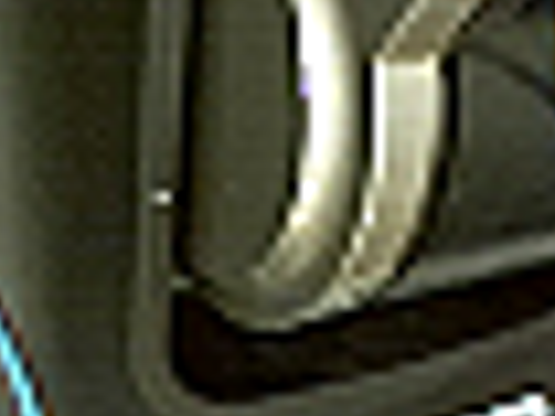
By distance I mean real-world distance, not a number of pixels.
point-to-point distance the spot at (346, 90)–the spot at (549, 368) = 0.259 meters
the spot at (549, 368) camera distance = 0.419 meters
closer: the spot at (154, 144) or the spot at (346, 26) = The spot at (346, 26)
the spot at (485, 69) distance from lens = 0.212 meters
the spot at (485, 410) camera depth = 0.401 meters
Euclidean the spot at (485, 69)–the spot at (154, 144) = 0.082 meters
